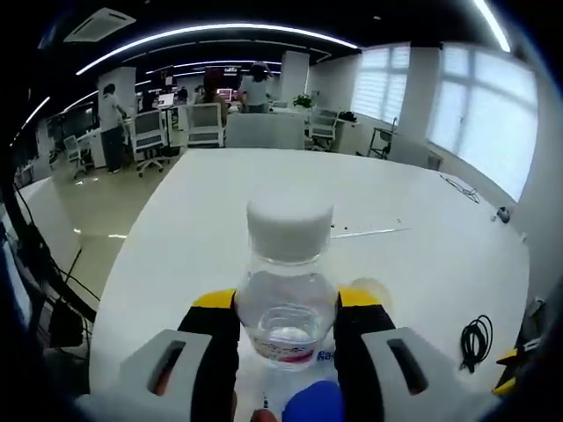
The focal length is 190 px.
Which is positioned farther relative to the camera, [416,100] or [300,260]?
[416,100]

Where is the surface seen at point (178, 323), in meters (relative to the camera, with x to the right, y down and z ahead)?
(-0.153, 0.162, 0.192)

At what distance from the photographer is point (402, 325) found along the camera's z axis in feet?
0.713

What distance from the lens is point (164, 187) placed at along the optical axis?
0.475m

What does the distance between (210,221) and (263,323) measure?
13.52 inches

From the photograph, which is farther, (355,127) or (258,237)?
(355,127)

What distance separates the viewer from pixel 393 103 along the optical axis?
8.494 feet

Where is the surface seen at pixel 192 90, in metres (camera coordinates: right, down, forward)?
(-2.610, -3.295, 3.858)

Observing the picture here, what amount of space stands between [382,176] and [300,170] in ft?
1.292

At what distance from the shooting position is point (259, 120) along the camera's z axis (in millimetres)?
890

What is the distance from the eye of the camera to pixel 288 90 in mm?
4929

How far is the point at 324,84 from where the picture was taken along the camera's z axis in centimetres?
479.7

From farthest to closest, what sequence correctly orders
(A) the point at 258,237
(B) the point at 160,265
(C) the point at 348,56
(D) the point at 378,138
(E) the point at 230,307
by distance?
(C) the point at 348,56
(D) the point at 378,138
(B) the point at 160,265
(E) the point at 230,307
(A) the point at 258,237

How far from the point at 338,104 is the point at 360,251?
198.70 inches

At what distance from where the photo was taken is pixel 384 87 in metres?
2.692

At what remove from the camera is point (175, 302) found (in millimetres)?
218

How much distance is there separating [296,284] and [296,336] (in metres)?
0.036

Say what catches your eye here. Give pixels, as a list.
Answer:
- water bottle (286, 289)
